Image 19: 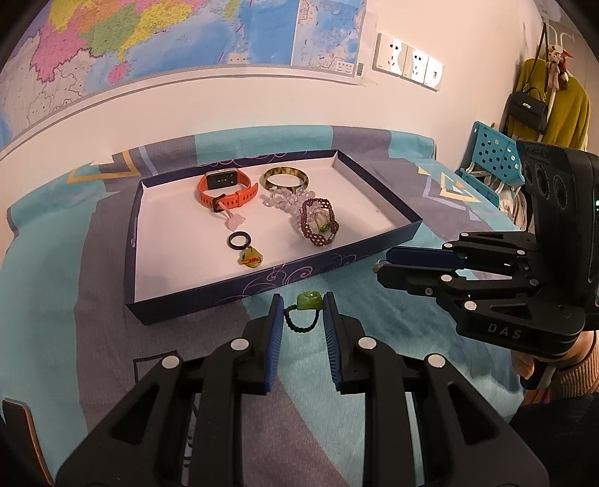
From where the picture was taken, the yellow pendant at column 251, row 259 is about 8 inches away.
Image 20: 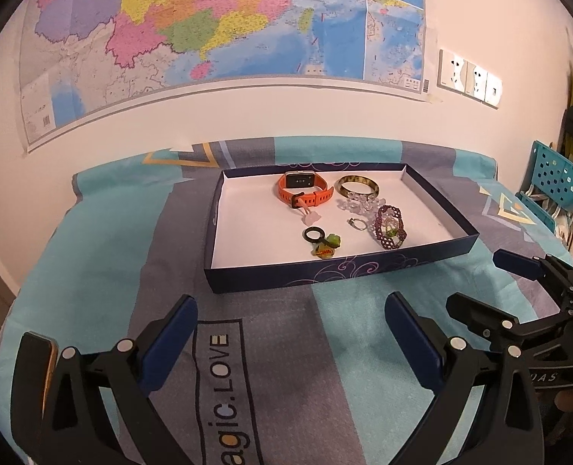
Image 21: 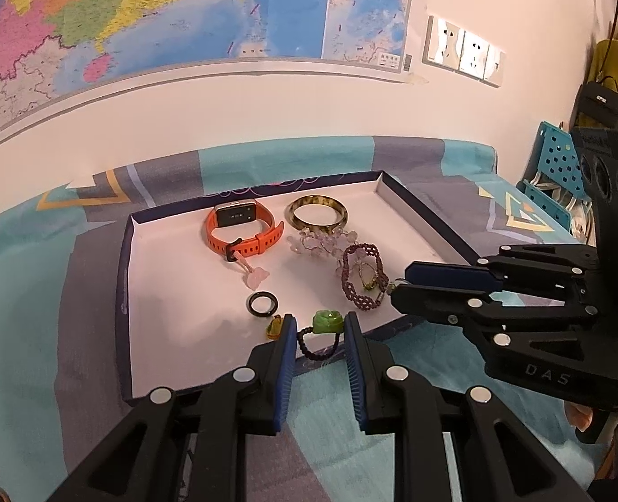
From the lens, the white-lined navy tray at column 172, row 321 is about 7 inches away.
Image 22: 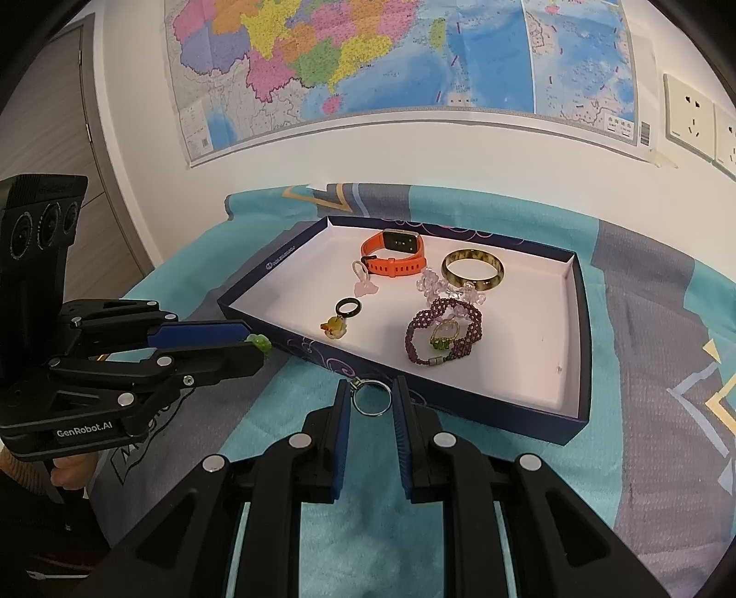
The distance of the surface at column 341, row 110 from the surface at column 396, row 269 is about 11 inches.
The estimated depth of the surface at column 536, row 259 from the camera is 10 inches.
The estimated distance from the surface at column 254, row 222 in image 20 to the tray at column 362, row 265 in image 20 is 5 inches.
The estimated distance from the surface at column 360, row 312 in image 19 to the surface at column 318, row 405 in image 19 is 3 inches.
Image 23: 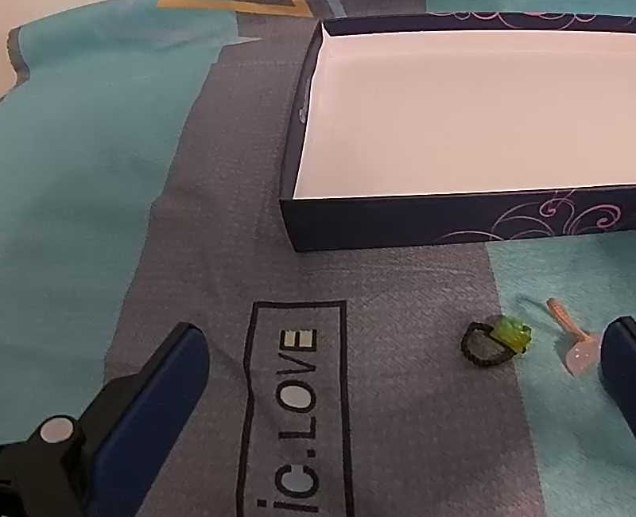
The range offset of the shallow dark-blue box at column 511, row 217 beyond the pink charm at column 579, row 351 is 1 inch.
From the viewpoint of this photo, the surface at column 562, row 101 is 10 inches away.
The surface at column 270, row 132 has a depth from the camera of 11 inches.
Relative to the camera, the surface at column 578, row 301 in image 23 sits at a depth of 7 inches.
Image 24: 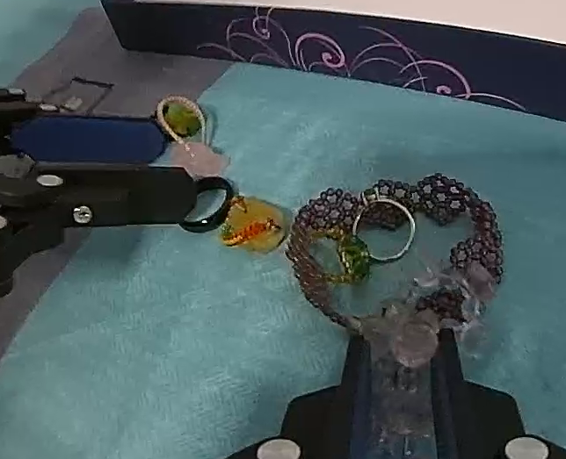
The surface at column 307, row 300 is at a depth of 6 inches.
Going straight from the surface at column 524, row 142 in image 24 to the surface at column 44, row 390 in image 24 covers 7 inches.
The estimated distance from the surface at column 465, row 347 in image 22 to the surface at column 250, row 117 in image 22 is 21 inches.
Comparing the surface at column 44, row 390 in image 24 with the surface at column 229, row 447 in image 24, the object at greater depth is the surface at column 44, row 390 in image 24.
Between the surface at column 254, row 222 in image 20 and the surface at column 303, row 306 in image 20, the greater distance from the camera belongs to the surface at column 254, row 222 in image 20.
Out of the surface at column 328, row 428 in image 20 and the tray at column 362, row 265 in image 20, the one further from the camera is the tray at column 362, row 265 in image 20.
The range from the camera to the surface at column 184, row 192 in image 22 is 26 inches.
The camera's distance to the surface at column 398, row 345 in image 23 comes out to 7 inches.
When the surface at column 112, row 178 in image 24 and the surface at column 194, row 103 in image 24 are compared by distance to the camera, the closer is the surface at column 112, row 178 in image 24.
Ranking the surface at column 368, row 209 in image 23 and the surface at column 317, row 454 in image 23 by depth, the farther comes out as the surface at column 368, row 209 in image 23.
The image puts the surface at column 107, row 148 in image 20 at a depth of 13 inches.
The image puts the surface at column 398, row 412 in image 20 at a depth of 4 inches.
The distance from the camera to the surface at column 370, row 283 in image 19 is 8 inches.
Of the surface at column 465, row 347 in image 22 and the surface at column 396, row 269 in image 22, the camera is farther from the surface at column 396, row 269 in image 22.
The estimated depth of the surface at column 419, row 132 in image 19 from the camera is 21 inches.
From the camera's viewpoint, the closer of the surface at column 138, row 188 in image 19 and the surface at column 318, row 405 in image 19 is the surface at column 318, row 405 in image 19.
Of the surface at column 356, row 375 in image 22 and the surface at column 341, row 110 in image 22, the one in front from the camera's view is the surface at column 356, row 375 in image 22.
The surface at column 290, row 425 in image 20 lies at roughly 4 inches from the camera.
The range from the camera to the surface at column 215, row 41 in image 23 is 16 inches.
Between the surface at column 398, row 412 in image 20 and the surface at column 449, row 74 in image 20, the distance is 22 inches.
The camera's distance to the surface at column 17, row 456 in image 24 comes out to 6 inches.
